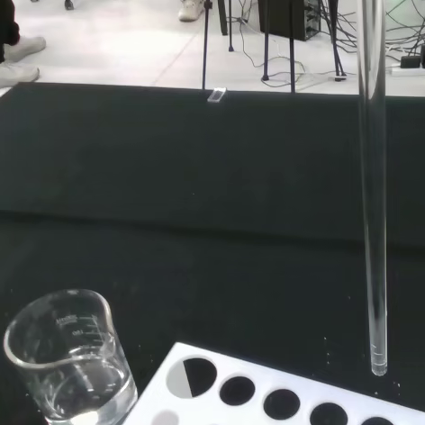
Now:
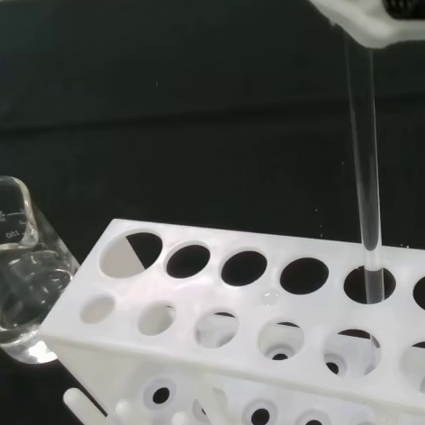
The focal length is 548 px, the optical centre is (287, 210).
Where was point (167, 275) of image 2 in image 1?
[220, 401]
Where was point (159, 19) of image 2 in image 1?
[197, 132]
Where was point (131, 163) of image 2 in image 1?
[167, 268]
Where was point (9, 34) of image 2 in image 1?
[59, 121]
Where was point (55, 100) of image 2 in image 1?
[101, 195]
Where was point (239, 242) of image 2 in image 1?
[277, 380]
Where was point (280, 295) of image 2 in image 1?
out of view
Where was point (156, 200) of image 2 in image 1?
[187, 307]
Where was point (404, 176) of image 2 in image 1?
[399, 319]
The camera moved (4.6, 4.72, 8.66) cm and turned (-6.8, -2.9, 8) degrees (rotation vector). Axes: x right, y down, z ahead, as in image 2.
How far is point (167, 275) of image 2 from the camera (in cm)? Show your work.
Same point in image 1: (220, 401)
Lens distortion: small
Corrected for the turn = (220, 401) rotated by (6.8, 2.9, -8) degrees = (271, 335)
Disparity in x = 271 - 167 = 104 px
Pixels from centre = 271 - 287 = -16 px
Depth = (focal length * move right - pixels from centre * move ahead) / disparity = (548 * 4.6 - (-16) * 8.66) / 104 = (2520.8 - (-138.56)) / 104 = 2659.36 / 104 = 25.6 cm
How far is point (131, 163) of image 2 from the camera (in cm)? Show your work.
Same point in image 1: (167, 268)
Lens distortion: small
Corrected for the turn = (167, 268) rotated by (6.8, 2.9, -8) degrees = (201, 217)
Disparity in x = 201 - 131 = 70 px
Pixels from centre = 201 - 287 = -86 px
Depth = (focal length * move right - pixels from centre * move ahead) / disparity = (548 * 4.6 - (-86) * 8.66) / 70 = (2520.8 - (-744.76)) / 70 = 3265.56 / 70 = 46.7 cm
